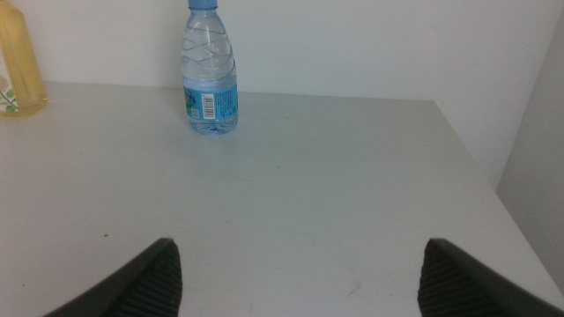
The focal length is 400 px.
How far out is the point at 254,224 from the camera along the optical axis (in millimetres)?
369

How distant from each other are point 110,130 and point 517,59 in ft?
1.952

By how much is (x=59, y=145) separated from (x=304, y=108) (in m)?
0.337

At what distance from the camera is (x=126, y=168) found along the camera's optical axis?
17.64 inches

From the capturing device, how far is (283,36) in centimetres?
59.5

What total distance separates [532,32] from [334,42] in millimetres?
284

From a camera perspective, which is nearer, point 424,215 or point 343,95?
point 424,215

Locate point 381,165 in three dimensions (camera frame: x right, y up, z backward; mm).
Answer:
(124, -7, -470)

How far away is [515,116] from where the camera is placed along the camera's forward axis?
652mm

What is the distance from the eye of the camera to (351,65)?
2.021ft

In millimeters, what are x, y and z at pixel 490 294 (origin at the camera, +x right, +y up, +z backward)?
(45, -28, -84)

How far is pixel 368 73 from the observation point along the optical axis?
62.3 centimetres

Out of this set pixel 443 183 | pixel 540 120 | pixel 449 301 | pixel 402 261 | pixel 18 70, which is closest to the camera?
pixel 449 301

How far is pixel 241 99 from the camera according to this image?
63.3cm

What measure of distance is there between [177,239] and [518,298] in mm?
302

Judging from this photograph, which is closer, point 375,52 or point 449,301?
point 449,301

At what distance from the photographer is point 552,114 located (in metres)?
0.576
